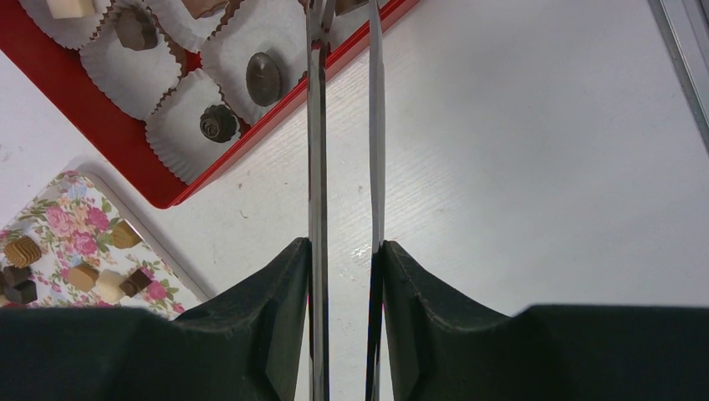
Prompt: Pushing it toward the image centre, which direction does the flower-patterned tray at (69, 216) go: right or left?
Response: Right.

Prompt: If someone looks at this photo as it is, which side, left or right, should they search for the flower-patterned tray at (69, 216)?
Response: Left.

